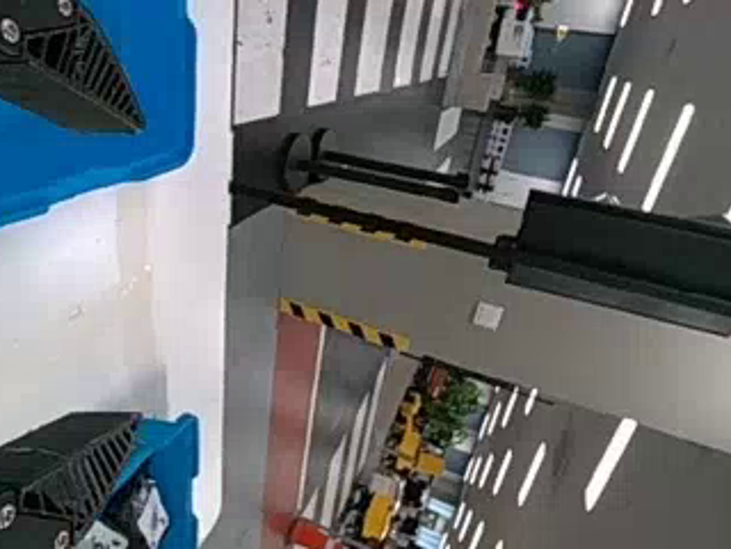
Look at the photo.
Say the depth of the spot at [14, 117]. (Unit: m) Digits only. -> 0.34
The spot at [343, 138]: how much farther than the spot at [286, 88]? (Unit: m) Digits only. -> 0.97
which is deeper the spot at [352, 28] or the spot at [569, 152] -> spot at [569, 152]
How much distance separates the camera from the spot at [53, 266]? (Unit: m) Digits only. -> 0.41
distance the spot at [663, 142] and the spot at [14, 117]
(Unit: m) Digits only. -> 7.00
